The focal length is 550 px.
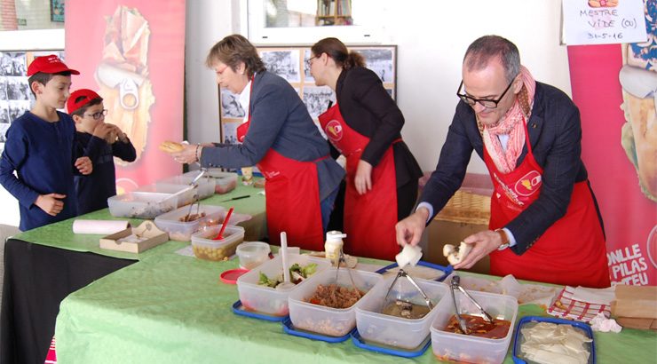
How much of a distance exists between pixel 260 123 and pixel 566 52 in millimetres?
1960

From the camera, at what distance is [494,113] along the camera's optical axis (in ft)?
5.75

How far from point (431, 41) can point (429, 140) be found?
65 cm

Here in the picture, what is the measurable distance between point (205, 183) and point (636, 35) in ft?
8.07

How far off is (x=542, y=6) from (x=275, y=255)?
2.33m

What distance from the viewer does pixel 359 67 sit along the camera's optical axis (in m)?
2.95

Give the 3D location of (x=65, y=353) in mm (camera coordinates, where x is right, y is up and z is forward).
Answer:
(-845, -551, 1766)

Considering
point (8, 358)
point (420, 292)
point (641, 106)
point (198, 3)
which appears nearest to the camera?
point (420, 292)

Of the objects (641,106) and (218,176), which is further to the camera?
(218,176)

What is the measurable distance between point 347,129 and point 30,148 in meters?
1.68

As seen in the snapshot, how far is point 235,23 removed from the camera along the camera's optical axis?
4.19 metres

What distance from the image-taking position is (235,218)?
265cm

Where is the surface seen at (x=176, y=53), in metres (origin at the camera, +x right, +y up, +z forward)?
(-1.12, 0.94, 4.05)

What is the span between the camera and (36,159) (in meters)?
2.92

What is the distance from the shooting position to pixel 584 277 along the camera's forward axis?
2.00 metres

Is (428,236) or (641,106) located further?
(428,236)

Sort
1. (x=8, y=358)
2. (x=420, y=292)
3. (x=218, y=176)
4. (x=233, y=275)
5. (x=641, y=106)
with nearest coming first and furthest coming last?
(x=420, y=292) < (x=233, y=275) < (x=8, y=358) < (x=641, y=106) < (x=218, y=176)

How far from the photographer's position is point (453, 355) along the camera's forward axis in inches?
52.7

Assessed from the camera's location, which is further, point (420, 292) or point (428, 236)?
point (428, 236)

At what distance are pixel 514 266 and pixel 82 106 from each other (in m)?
2.58

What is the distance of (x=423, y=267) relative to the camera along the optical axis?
75.1 inches

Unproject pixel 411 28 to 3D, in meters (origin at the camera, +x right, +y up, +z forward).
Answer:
(0.55, 1.01, 3.64)

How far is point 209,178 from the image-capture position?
335 cm
